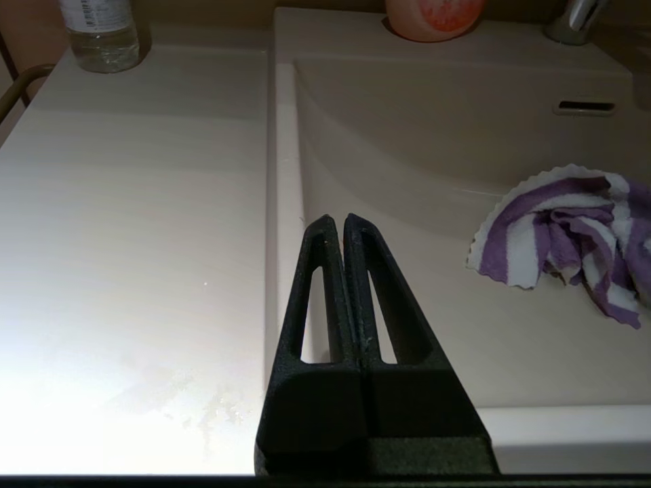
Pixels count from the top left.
the surface at column 616, row 195 camera depth: 40.2 centimetres
sensor-to-surface at column 582, row 59 distance: 44.4 centimetres
lens-to-surface at column 471, row 33 distance: 45.9 centimetres
far object the surface at column 27, row 253 vs the surface at column 353, row 26: The surface at column 353, row 26
